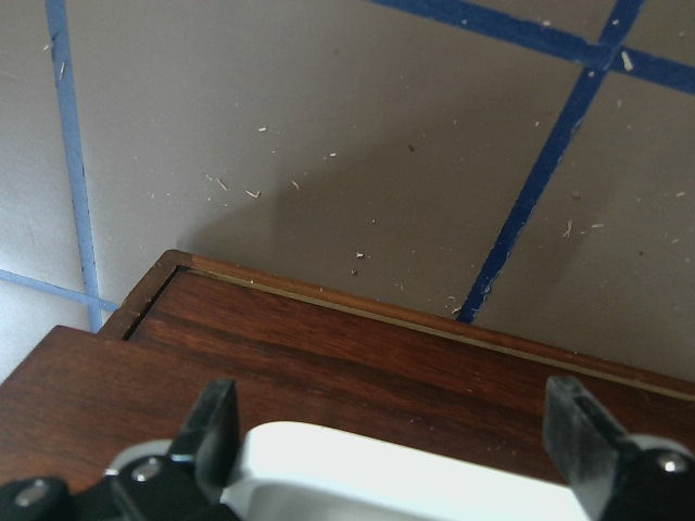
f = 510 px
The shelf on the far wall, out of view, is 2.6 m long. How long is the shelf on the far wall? 2.6 m
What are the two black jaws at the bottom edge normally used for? Gripping and holding objects
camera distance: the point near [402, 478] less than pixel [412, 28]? yes
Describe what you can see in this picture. Two black gripper jaws and a smooth white object are in front of a dark reddish-brown wooden piece, with a grey-brown floor beyond it that has blue lines and scattered bits of debris.
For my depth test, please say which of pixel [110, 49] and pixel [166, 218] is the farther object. pixel [166, 218]
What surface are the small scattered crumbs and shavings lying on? A grey-brown floor with blue lines
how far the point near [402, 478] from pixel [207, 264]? about 7.4 in
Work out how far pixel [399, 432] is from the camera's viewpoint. about 9.3 in
